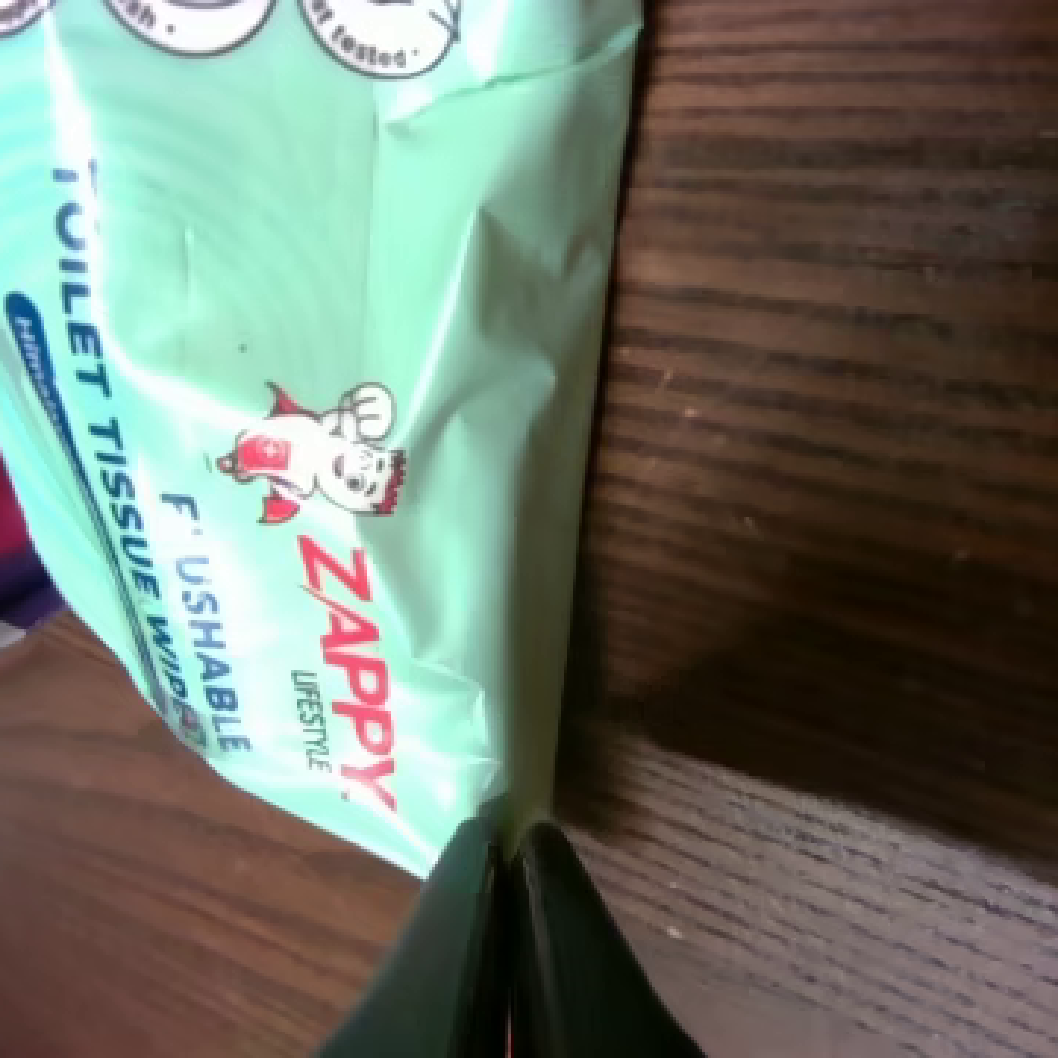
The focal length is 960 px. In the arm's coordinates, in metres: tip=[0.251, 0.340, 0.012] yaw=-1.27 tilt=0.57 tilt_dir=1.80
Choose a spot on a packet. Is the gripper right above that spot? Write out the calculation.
Packet: pixel (263, 201)
Where the gripper would land: (603, 764)
Error right in the image ~ -0.021 m
Error up in the image ~ 0.063 m
Image right, in the arm's axes = (cos(yaw), sin(yaw)) = (cos(-1.27), sin(-1.27)) = (0.296, -0.955)
Image up, in the arm's axes = (-sin(yaw), cos(yaw)) = (0.955, 0.296)
Move = error right * image right + error up * image up = -0.021 * (0.296, -0.955) + 0.063 * (0.955, 0.296) = (0.054, 0.039) m
New position = tip + move = (0.251, 0.340) + (0.054, 0.039) = (0.305, 0.379) m
Distance to move = sqrt(0.054**2 + 0.039**2) = 0.067 m
Lined up (within 0.02 m)? 0.067 >= 0.02, so no
